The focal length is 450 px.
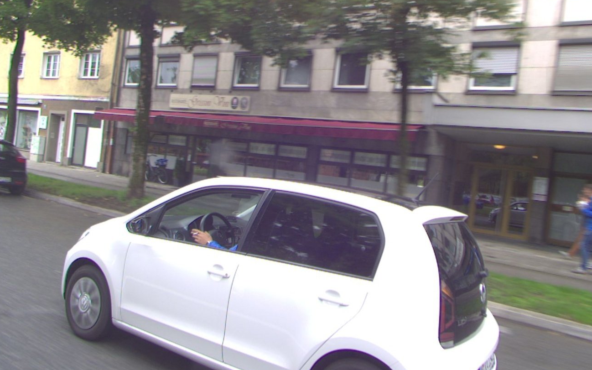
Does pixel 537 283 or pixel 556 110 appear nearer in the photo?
pixel 537 283

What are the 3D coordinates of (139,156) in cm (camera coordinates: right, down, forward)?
(-407, -73, 1197)

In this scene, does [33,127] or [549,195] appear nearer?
[549,195]

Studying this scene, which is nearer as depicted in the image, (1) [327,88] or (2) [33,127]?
(1) [327,88]

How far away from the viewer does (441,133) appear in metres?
13.7

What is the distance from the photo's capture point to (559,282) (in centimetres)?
804

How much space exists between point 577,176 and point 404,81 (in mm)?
9027

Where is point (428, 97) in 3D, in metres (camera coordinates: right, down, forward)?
(3.74, -2.37, 12.46)

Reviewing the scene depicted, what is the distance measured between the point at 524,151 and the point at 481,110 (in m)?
5.51

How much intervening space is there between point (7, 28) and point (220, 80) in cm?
726

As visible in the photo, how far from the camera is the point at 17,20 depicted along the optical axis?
16.7 metres

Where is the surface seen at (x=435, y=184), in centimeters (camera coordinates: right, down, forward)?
(432, -3, 1371)

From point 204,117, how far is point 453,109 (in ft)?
31.8

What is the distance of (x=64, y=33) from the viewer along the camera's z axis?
47.5 feet

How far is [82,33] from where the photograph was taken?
578 inches

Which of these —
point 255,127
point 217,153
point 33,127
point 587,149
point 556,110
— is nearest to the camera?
point 556,110

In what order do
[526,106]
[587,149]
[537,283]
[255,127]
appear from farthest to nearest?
[255,127], [587,149], [526,106], [537,283]

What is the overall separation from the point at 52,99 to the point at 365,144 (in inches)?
741

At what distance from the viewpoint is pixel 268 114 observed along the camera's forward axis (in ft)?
56.7

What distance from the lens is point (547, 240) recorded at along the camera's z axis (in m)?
14.1

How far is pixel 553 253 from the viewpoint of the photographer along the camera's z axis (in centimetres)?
1152

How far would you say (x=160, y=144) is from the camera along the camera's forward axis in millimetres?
20527

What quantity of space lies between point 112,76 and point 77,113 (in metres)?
3.58
